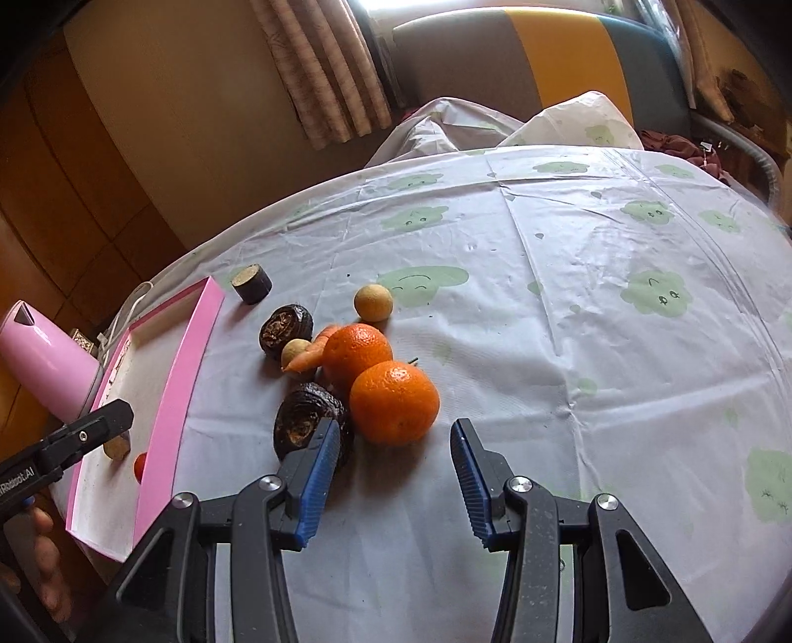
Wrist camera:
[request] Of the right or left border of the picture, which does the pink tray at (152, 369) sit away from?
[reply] right
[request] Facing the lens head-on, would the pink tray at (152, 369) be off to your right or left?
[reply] right
